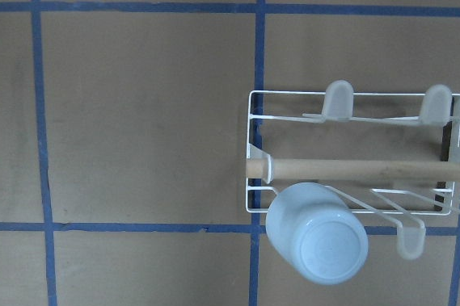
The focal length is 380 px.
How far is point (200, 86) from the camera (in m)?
0.404
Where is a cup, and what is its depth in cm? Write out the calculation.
Pixel: (313, 229)
Edge pixels: (289, 262), (345, 205)
Apparent size = √((345 - 289)² + (262 - 205)²) = 80 px
Physical size ≈ 6.0 cm
Depth = focal length · physical size / apparent size = 380 · 6.0 / 80 = 28.5 cm
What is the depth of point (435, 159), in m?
0.418
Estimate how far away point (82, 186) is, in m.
0.424
